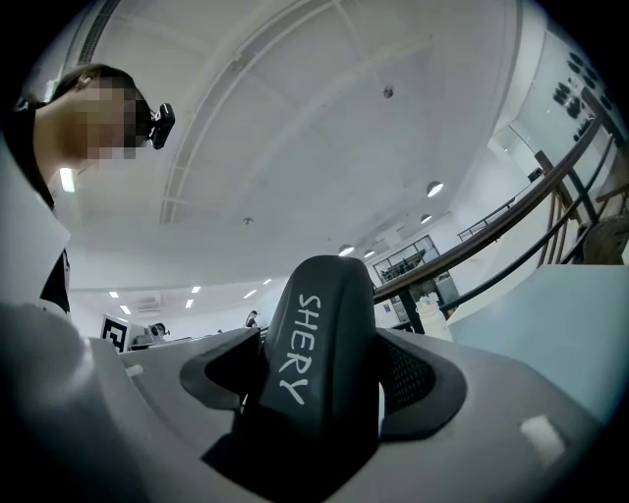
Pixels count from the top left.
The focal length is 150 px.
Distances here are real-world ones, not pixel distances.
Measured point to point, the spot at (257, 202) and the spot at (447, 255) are 3.41 metres apart.
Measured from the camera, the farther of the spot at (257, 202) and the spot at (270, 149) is the spot at (257, 202).
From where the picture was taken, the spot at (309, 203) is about 3.87 metres away.
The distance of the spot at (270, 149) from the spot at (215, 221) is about 1.96 metres.
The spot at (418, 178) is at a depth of 4.32 metres.
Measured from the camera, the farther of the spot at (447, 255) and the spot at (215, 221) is the spot at (215, 221).
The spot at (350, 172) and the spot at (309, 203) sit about 1.35 metres from each other.
